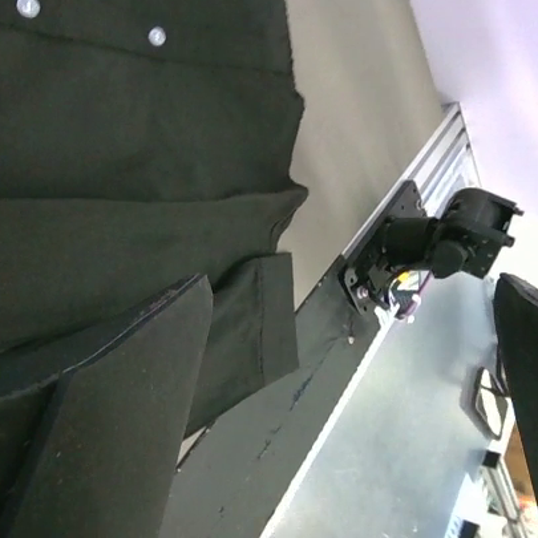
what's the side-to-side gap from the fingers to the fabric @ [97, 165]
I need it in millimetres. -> left 164 millimeters
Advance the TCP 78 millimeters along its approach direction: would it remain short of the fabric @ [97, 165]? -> yes
